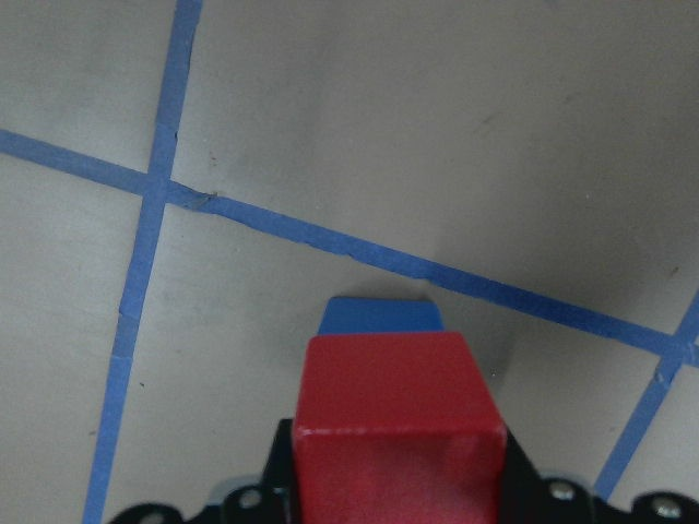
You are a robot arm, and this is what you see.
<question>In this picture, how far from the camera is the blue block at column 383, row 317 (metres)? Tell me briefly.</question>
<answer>Looks like 0.205 m.</answer>
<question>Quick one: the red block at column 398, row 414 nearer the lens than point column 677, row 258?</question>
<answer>Yes</answer>
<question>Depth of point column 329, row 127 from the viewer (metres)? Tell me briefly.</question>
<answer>It's roughly 0.205 m from the lens.</answer>
